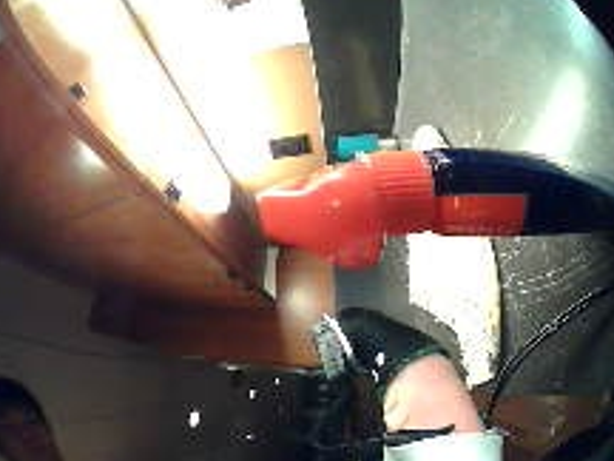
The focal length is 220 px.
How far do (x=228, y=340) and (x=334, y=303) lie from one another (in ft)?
2.013

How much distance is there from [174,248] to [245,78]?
0.485 m

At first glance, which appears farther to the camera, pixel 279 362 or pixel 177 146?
pixel 279 362

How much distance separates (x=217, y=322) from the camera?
1.123 m

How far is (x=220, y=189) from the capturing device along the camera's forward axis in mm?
743

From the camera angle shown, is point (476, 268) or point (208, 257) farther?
point (208, 257)

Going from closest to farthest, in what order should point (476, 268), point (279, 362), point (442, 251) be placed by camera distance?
point (476, 268) → point (442, 251) → point (279, 362)

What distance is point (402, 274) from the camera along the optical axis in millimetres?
648

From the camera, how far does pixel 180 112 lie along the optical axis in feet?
1.677

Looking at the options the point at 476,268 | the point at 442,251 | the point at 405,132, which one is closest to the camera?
the point at 476,268

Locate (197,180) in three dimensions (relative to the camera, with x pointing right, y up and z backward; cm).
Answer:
(-32.1, 15.3, -60.3)

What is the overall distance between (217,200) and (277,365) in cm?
85.1

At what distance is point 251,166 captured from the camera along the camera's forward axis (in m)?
0.758

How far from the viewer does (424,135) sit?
1.176ft

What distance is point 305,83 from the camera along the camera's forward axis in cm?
51.1

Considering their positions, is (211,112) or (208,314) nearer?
(211,112)

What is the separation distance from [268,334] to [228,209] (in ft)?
2.257

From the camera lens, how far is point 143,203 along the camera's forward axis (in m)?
0.363

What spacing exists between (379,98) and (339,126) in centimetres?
13.7

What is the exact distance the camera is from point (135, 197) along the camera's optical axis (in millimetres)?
347

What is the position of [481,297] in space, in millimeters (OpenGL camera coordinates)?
(241, -86, -247)

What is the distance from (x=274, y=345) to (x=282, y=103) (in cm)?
106.4

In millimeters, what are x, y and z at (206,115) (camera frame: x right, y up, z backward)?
(-289, 346, -570)
